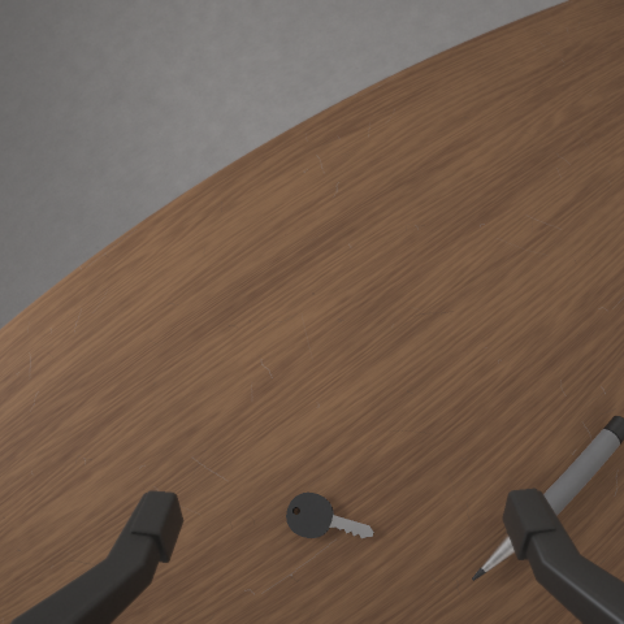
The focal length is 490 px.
Q1. Estimate the distance between the camera and the marker. Give it in m.
A1. 0.215 m

Q2. Estimate the distance between the camera and the key. Give it in m.
A2. 0.228 m

Q3. Estimate the distance between the camera and the spot at [455, 498]. Give it in m.
A3. 0.230 m

Q4. Estimate the distance between the camera and the spot at [277, 571]. Give it in m.
A4. 0.220 m

Q5. What direction, left or right, puts the gripper in line with the marker?
A5. right

Q6. My fingers vs the key: how far apart, left to right in m?
A6. left by 0.012 m

Q7. Figure out whether the spot at [277, 571] lies left or right of the hand.
A7. left

